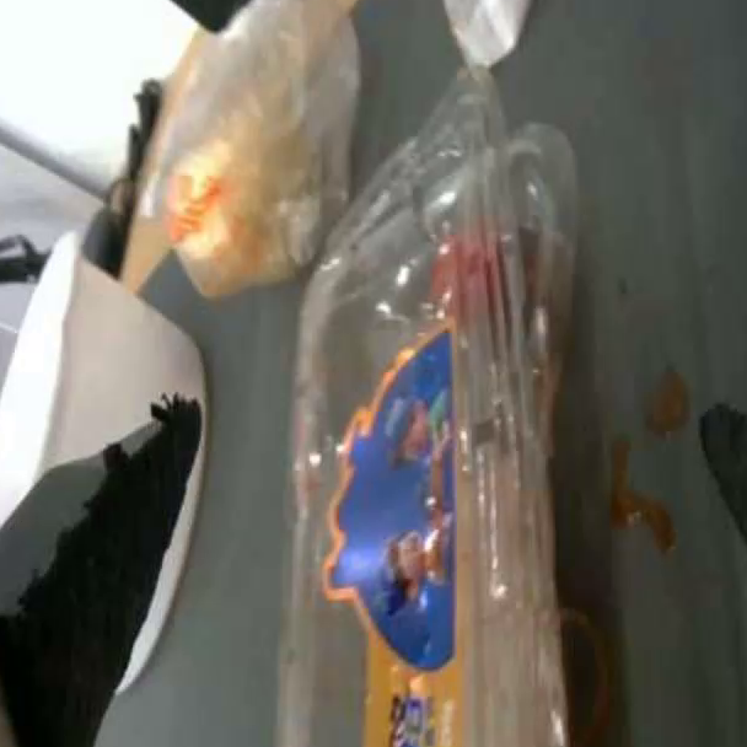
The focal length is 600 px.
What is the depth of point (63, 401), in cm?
29.7
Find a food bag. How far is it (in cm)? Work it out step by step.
Pixel: (248, 192)
Opposite edges: (177, 108), (348, 168)
Size in the image = √((348 − 177)² + (168 − 108)²) = 181 px
Actual size ≈ 7.9 cm
Distance from the camera = focal length × actual size / size in the image = 600 × 7.9 / 181 = 26.2 cm
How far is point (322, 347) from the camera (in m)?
0.210
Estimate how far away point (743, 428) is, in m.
0.109
